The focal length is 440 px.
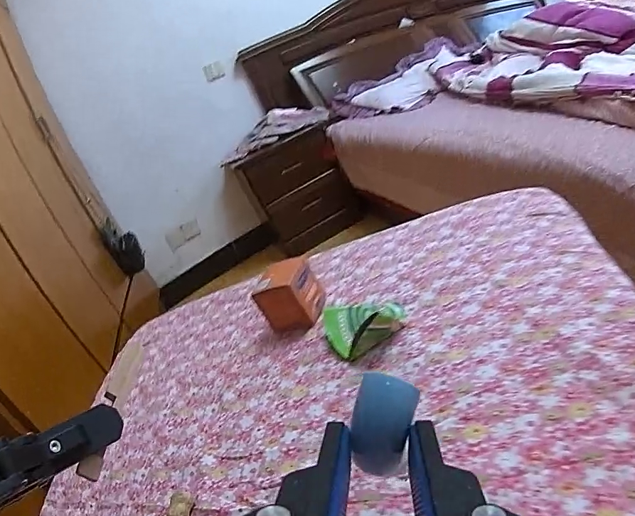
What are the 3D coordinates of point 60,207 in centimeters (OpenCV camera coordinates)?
(-90.3, -20.5, 133.7)

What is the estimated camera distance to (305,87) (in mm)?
2052

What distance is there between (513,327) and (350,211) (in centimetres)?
178.5

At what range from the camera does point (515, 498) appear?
0.563ft

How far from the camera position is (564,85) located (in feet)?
3.01

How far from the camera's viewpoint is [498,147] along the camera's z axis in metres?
0.95

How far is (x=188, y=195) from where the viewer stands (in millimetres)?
2149

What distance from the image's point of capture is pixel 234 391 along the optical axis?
361 millimetres

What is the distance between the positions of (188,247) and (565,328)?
2.14 metres

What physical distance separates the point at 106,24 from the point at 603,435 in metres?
2.38

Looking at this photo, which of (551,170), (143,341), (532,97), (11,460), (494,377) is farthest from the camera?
(532,97)

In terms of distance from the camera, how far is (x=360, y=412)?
0.12 m

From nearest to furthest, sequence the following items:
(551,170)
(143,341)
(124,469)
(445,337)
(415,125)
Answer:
(445,337)
(124,469)
(143,341)
(551,170)
(415,125)

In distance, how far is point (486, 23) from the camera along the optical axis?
2.29m

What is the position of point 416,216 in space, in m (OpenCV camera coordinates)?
(0.348, -0.152, 1.530)

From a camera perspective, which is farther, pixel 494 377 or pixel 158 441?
pixel 158 441

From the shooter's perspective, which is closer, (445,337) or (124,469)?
(445,337)

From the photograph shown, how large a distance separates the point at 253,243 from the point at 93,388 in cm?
144.7

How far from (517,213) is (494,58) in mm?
1608

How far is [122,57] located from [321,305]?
6.697 feet

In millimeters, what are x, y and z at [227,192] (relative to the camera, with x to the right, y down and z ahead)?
(-466, -344, 2209)

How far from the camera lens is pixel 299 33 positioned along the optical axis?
2.06 meters

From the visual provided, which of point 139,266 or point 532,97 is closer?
point 532,97
